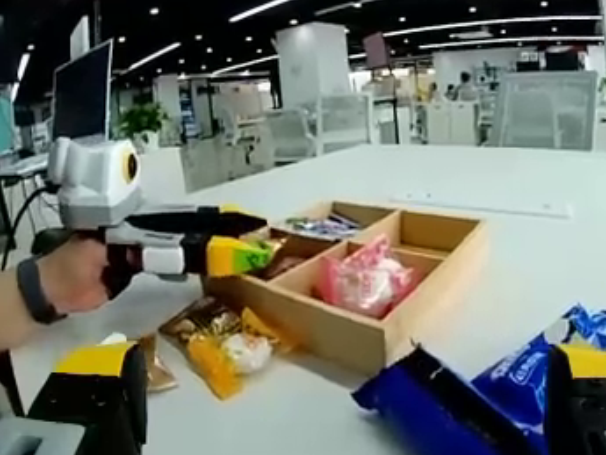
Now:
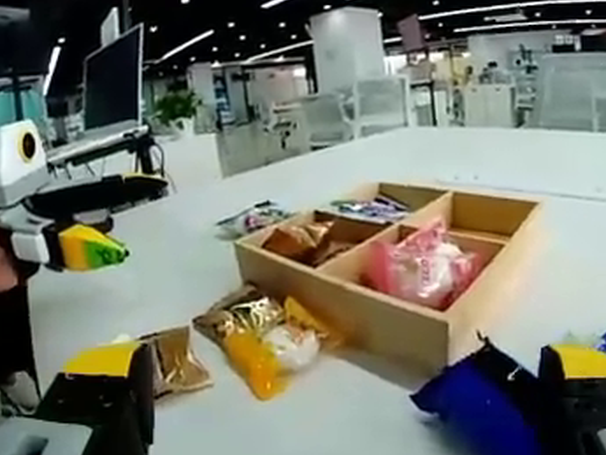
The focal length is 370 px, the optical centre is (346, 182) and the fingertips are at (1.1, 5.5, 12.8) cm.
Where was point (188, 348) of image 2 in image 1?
[155, 353]
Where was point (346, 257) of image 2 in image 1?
[297, 271]
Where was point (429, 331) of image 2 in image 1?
[368, 337]
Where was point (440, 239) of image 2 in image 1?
[382, 255]
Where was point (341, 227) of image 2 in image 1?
[294, 243]
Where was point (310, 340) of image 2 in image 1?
[263, 346]
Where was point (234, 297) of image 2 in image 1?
[196, 307]
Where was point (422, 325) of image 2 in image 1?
[362, 333]
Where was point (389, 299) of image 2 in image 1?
[333, 309]
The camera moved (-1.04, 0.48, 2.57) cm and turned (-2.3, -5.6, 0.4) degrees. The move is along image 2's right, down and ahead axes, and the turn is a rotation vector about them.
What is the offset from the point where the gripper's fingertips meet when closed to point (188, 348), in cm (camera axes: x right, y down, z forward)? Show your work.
Match in image 1: (155, 353)
Lens distortion: too large to triangulate
Estimated depth ≈ 21.4 cm
Right of the camera ≈ -10.6 cm
Down from the camera ≈ 11.1 cm
Offset = (right, down, depth) − fingertips = (-10.6, 11.1, 21.4) − (1.1, 5.5, 12.8) = (-11.7, 5.6, 8.6) cm
Between the fingers? no
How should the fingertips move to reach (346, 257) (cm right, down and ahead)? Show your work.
Match in image 1: (297, 271)
Lens distortion: too large to triangulate
Estimated depth ≈ 26.3 cm
Right of the camera = (x − centre x) × depth ÷ focal length = (346 − 346) × 26.3 ÷ 370 = 0.0 cm
Down from the camera = (y − centre y) × depth ÷ focal length = (257 − 182) × 26.3 ÷ 370 = 5.3 cm
Offset = (right, down, depth) − fingertips = (0.0, 5.3, 26.3) − (1.1, 5.5, 12.8) = (-1.1, -0.2, 13.5) cm
Between the fingers? no
